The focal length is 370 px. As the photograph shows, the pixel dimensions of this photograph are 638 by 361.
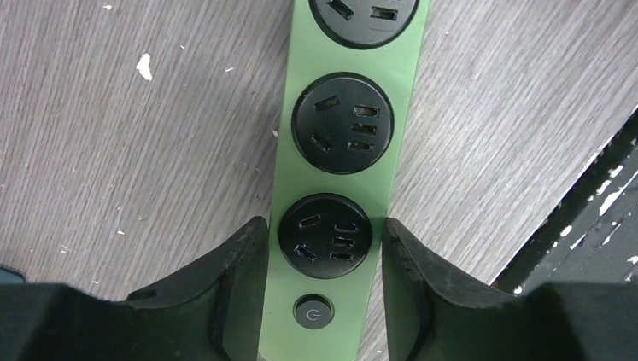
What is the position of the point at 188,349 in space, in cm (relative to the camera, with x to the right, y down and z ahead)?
(-2.3, 3.0, 6.5)

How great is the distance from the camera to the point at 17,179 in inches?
7.15

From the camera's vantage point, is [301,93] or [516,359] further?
[301,93]

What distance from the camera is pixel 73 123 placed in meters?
0.171

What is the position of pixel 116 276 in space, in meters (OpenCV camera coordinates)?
(-0.105, 0.050, 0.193)

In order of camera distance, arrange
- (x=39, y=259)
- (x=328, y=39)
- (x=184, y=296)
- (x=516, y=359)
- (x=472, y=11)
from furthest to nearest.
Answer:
(x=39, y=259), (x=472, y=11), (x=328, y=39), (x=184, y=296), (x=516, y=359)

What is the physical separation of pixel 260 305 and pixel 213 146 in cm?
7.6

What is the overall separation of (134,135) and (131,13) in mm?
52

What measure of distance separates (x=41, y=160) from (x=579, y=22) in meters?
0.245

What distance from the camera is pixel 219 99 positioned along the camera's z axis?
0.163 meters

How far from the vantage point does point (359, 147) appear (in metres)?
0.128

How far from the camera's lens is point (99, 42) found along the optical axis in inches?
6.30

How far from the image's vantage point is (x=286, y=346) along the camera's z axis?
156 mm

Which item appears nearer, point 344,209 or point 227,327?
point 227,327

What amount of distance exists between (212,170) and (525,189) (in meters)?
0.144

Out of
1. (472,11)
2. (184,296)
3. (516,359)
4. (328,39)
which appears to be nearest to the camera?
(516,359)

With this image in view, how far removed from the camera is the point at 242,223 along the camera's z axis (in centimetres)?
18.0

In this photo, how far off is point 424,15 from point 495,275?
128mm

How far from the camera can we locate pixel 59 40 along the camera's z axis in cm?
16.1

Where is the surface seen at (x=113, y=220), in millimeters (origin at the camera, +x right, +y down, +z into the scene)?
(-102, 20, 184)

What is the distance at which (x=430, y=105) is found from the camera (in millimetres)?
157

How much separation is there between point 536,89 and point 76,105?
20.2 centimetres

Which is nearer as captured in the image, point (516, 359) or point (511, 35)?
point (516, 359)
